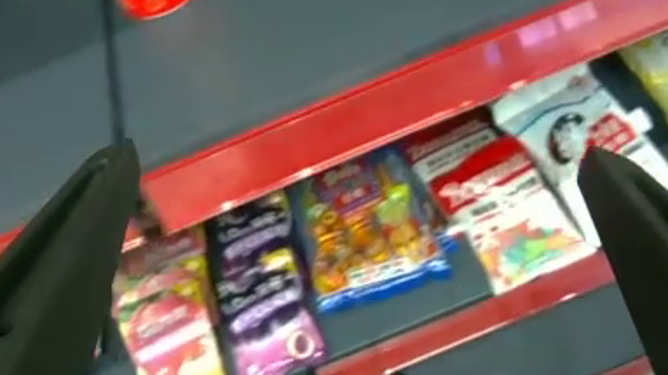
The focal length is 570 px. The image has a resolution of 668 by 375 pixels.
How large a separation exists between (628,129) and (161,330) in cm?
62.1

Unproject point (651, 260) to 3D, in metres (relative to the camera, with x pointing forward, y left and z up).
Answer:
(0.100, -0.054, -0.013)

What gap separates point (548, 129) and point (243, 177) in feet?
1.628

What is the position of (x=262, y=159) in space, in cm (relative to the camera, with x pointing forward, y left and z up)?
(34.0, 4.2, 1.6)

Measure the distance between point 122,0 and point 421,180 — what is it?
0.451 metres

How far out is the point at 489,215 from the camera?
69.4cm

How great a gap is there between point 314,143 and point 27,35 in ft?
0.942

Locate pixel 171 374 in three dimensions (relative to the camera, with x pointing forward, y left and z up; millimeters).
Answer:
(697, 198, -228)

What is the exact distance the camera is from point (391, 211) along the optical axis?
0.726 metres

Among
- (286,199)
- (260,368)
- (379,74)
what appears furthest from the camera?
(286,199)

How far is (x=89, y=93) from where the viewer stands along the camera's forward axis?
0.399 metres

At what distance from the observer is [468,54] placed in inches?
13.16

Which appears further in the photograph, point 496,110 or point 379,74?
point 496,110

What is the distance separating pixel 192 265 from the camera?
0.761 metres

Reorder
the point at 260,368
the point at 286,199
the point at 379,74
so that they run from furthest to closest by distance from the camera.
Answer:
1. the point at 286,199
2. the point at 260,368
3. the point at 379,74

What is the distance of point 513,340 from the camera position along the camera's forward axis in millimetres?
1018

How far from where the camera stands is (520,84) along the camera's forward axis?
35.0cm

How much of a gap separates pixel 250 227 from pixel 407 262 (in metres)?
0.224

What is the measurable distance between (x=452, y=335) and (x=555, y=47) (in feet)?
1.398

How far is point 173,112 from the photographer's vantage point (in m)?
0.362

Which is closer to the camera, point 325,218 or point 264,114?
point 264,114

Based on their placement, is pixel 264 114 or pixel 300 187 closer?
pixel 264 114

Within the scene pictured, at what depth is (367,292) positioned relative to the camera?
684 millimetres
